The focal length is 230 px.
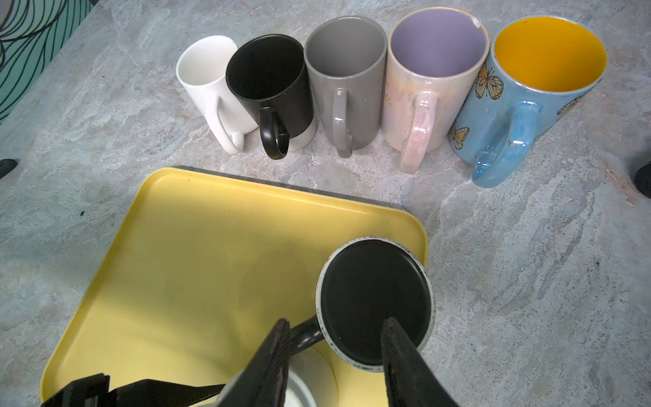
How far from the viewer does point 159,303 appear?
0.268 meters

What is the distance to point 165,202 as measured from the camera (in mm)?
314

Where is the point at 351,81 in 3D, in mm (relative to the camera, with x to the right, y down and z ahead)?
(15, -100, 207)

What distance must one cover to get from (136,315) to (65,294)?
0.112 meters

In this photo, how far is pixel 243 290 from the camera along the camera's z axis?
0.261m

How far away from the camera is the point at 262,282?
0.261 metres

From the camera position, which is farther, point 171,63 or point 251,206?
point 171,63

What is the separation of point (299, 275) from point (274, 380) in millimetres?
187

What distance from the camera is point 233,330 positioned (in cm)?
24.7

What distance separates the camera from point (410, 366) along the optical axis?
6.7 cm

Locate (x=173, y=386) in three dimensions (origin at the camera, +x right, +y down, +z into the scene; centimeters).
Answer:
(-11.2, 12.1, 15.9)

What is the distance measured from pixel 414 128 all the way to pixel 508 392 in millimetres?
235

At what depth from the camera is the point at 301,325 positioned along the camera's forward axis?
16.9 centimetres

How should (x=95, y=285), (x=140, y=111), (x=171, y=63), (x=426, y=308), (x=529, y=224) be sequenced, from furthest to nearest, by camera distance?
(x=171, y=63), (x=140, y=111), (x=95, y=285), (x=529, y=224), (x=426, y=308)

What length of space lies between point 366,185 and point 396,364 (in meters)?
0.229

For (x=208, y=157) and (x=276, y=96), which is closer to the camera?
(x=276, y=96)

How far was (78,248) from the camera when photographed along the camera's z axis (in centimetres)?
31.0

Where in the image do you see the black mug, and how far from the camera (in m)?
(375, 303), 0.153 m
